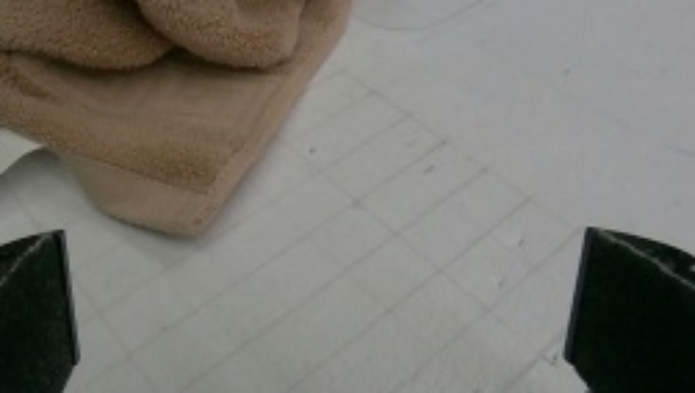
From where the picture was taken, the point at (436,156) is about 24 cm away.
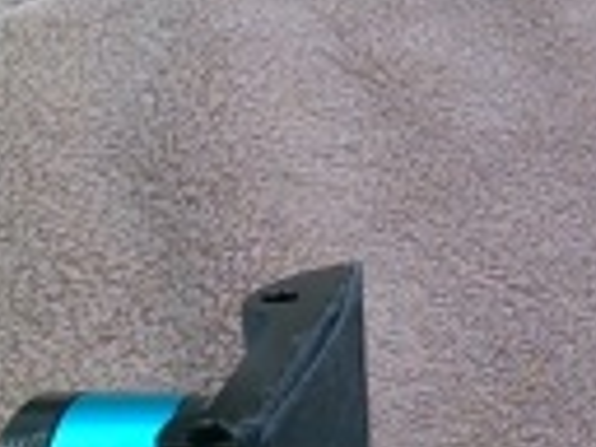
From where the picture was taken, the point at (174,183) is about 22 cm away.
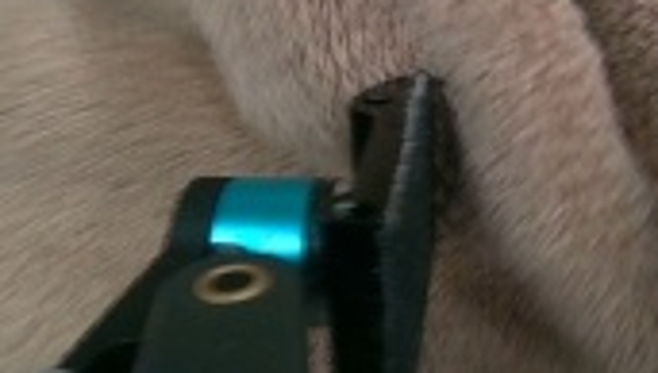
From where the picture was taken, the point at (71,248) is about 17 cm away.
